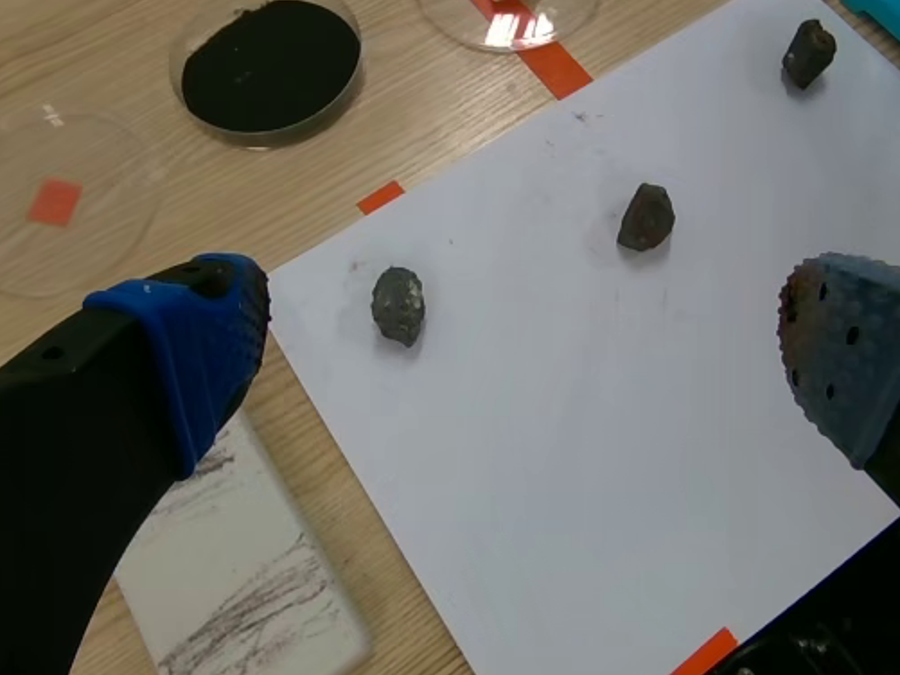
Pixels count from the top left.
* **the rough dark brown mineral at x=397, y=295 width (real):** 1.9cm
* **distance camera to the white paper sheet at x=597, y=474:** 25.2cm
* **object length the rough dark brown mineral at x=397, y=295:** 2.7cm
